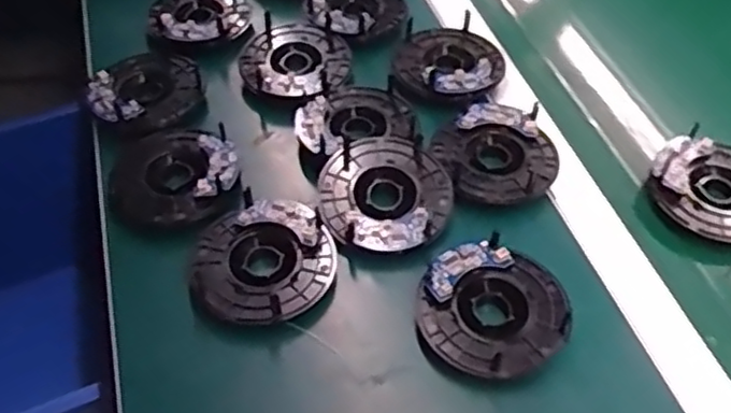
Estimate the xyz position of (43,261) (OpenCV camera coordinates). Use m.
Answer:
(-0.452, 0.078, 0.987)

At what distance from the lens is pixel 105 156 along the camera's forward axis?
596 mm

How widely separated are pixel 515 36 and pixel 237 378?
0.57m

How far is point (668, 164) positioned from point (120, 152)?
1.466 ft

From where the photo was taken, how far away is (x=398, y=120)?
0.61 meters

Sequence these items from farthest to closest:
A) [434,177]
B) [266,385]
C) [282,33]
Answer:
[282,33], [434,177], [266,385]

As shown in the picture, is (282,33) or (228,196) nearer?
(228,196)

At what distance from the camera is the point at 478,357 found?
0.46 meters

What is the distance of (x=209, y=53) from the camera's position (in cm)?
68.5

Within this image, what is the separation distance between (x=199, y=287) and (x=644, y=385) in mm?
315

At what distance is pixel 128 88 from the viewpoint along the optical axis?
2.096ft

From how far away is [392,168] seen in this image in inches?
22.26

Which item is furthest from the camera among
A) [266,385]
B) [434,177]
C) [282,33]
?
[282,33]

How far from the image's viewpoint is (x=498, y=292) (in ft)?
1.64

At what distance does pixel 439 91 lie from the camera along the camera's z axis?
63.1 cm

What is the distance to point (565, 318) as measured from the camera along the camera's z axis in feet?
1.56

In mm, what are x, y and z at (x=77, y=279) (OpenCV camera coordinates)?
(-414, 104, 1012)

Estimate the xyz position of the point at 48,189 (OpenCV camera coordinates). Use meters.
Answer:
(-0.417, -0.022, 0.926)

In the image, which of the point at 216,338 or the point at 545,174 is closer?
the point at 216,338

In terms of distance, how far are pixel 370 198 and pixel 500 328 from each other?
0.14 m

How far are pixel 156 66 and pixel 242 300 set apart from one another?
0.900ft

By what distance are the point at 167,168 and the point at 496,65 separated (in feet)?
1.00

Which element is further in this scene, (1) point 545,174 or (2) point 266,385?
(1) point 545,174
